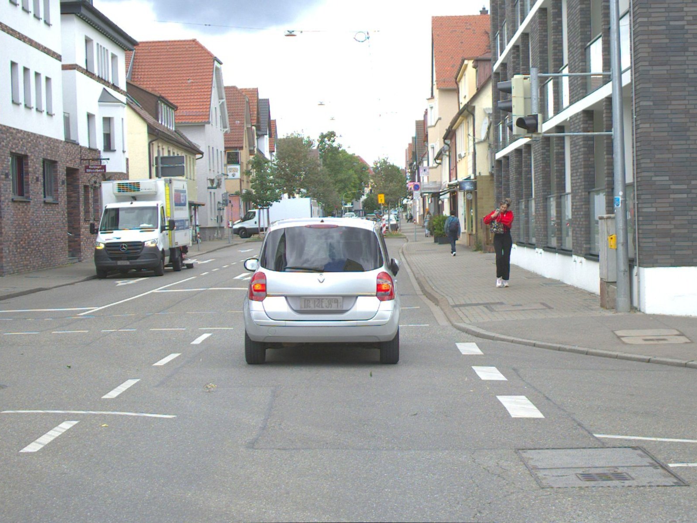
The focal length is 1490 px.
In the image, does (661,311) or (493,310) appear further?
(493,310)

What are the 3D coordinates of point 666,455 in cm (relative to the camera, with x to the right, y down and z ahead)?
(203, 123, 953)

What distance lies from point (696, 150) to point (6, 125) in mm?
26617

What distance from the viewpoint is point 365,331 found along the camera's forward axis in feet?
49.1

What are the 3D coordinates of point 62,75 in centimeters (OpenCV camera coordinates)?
(-953, -616, 4972)

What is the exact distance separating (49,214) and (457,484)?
1571 inches

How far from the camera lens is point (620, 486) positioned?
8.49 metres

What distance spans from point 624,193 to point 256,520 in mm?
17728

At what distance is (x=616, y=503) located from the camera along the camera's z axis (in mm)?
7890

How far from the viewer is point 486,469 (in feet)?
29.9

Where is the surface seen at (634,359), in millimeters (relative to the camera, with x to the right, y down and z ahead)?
(3226, 1097, 16790)

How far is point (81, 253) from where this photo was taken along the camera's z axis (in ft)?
171

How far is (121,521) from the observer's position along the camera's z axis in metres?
7.68

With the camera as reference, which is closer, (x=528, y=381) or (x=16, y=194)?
(x=528, y=381)

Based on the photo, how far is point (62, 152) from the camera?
49.4 m

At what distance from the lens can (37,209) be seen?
150 feet

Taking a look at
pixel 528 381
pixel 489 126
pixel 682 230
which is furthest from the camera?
pixel 489 126

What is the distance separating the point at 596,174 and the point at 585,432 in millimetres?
17270

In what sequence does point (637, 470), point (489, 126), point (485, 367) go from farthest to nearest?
point (489, 126) → point (485, 367) → point (637, 470)

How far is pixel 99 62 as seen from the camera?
2230 inches

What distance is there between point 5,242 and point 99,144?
14095 mm

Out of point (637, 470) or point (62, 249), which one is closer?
point (637, 470)

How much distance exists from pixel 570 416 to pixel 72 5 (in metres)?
43.1
